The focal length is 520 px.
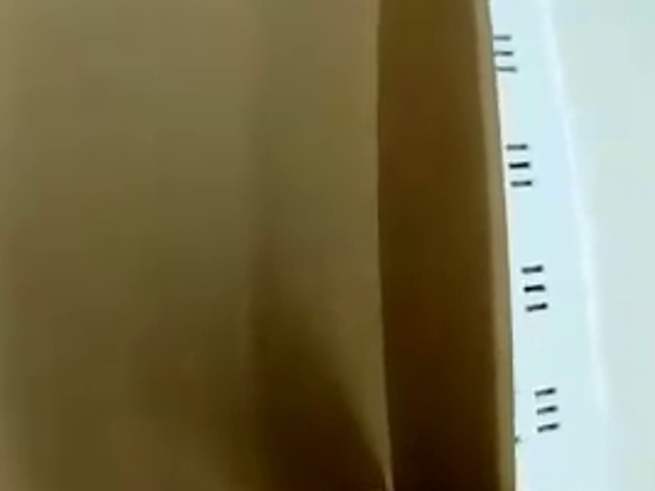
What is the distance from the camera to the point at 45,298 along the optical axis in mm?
115

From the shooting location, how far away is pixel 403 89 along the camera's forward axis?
0.12 metres

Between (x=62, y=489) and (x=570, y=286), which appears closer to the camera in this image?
(x=62, y=489)

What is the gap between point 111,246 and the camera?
0.12m

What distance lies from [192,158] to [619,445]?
16.9 cm

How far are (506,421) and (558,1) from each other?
0.524 feet

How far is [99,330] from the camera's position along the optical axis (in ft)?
0.38

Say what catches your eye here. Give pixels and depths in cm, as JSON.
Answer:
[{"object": "lid", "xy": [99, 286], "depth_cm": 11.7}]

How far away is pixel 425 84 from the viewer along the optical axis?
11.5cm

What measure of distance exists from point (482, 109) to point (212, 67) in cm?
7.1

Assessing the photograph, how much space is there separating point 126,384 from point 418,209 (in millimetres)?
81

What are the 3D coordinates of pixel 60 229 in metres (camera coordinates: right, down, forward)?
(-0.067, -0.005, 0.117)

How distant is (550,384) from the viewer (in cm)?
15.7

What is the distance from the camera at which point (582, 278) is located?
160 mm

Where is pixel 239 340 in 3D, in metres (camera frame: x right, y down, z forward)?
(-0.022, 0.022, 0.121)

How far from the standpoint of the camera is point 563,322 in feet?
0.52

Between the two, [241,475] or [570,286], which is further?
[570,286]
